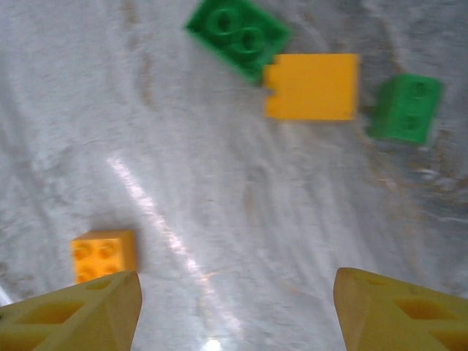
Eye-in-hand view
Question: Horizontally in the camera view, the space between the orange lego at column 314, row 85 and the small orange plastic brick at column 103, row 254 lies on which side of the orange lego at column 314, row 85, left or right?
Answer: Left

Question: To get the small orange plastic brick at column 103, row 254 more centred, should the arm rotate the camera a bit left?
Answer: Yes

Question: Suppose a gust pushed the orange lego at column 314, row 85 leftward in the camera's view. Would that bring it nearer to the green brick at column 408, row 99 side to side?
Answer: No

Question: Within the frame, could more equal-width items be lined up side by side to the right of the green brick at column 408, row 99 than to its left?
Answer: No

